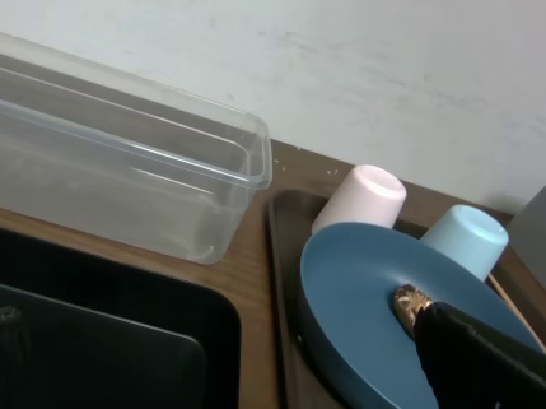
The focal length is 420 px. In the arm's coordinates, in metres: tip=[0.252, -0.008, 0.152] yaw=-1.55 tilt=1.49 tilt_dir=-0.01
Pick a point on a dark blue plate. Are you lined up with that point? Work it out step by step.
Dark blue plate: at (363, 258)
Going straight down, the gripper lands: below the image
Offset right in the image: about 0.185 m
Offset up in the image: about 0.229 m
Image right, in the arm's axes = (cos(yaw), sin(yaw)) = (cos(-1.55), sin(-1.55)) = (0.021, -1.000)
Image up, in the arm's axes = (-sin(yaw), cos(yaw)) = (1.000, 0.021)
Move = offset right * image right + offset up * image up = 0.185 * (0.021, -1.000) + 0.229 * (1.000, 0.021) = (0.233, -0.180) m
Goal = tip + move = (0.252, -0.008) + (0.233, -0.180) = (0.485, -0.188) m
Length of the move = sqrt(0.233^2 + (-0.180)^2) = 0.294 m
Lined up (within 0.02 m)? 0.294 >= 0.02, so no
